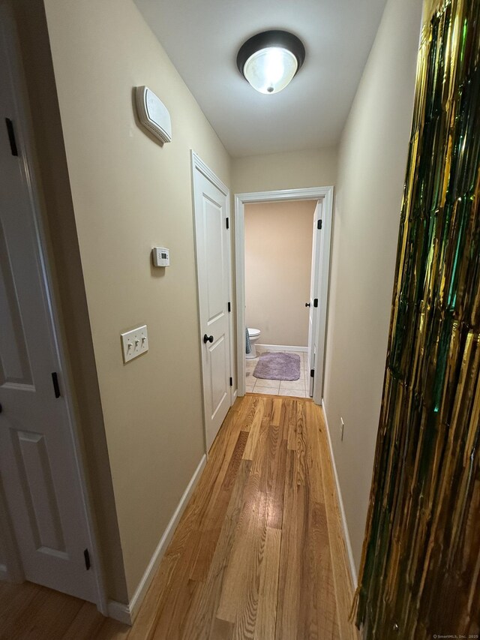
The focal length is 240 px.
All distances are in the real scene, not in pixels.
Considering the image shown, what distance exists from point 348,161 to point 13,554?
2.80m

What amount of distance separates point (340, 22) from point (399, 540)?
193cm

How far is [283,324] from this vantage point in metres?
4.20

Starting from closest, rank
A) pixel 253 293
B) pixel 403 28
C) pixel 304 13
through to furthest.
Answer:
pixel 403 28
pixel 304 13
pixel 253 293

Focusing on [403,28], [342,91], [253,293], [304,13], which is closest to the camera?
[403,28]

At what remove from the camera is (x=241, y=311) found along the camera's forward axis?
2570 millimetres

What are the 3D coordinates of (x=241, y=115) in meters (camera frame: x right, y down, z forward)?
(0.01, -1.42, 1.68)

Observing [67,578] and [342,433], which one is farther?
[342,433]

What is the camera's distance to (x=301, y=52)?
1180 mm

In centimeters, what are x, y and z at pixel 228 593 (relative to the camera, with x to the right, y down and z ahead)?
(-5, 123, 109)

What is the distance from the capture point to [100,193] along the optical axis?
0.82 m

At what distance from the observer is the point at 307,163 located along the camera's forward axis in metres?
2.18

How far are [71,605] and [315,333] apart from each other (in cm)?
241

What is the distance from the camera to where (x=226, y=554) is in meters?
1.25

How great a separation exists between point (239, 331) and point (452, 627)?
7.30 feet

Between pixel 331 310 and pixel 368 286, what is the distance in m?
1.13

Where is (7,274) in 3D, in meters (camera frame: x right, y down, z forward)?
(-0.75, -0.14, 0.78)

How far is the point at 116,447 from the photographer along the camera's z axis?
0.92 meters

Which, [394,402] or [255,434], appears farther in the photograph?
[255,434]

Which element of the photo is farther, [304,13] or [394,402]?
[304,13]

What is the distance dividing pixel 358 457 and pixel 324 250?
1751 millimetres

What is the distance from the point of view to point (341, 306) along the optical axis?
1.76 meters

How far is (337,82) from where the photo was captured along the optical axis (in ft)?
4.61
